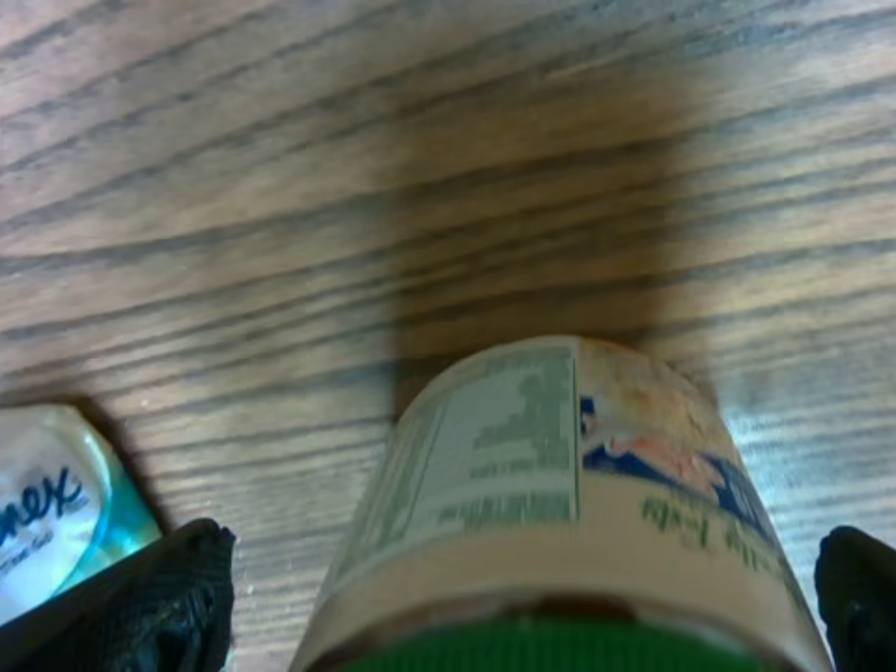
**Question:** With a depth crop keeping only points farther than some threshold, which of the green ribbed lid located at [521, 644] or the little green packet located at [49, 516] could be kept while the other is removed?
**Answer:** the little green packet

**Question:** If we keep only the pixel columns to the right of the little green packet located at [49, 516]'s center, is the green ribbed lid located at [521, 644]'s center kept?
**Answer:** yes

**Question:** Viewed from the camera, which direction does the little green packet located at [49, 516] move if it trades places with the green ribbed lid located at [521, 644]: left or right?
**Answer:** right

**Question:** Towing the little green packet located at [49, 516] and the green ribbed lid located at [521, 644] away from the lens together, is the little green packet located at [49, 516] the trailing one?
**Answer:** no

